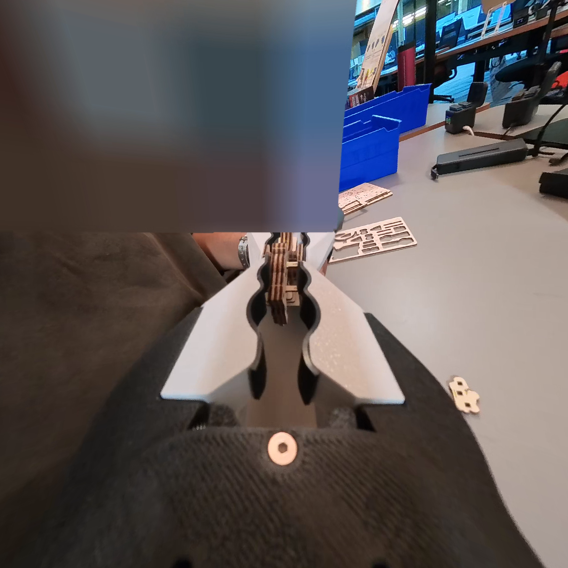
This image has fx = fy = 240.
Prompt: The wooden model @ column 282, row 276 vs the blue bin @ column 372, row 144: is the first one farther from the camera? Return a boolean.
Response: false

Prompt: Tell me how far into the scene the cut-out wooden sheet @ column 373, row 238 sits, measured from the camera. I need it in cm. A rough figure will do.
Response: around 38 centimetres

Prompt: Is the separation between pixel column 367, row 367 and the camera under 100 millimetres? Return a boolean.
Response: true

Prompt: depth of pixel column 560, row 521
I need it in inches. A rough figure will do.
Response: around 5 inches

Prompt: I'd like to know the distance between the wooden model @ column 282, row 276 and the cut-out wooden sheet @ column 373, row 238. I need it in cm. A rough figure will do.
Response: around 28 centimetres

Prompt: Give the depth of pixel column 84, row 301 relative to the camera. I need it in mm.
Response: around 190 millimetres

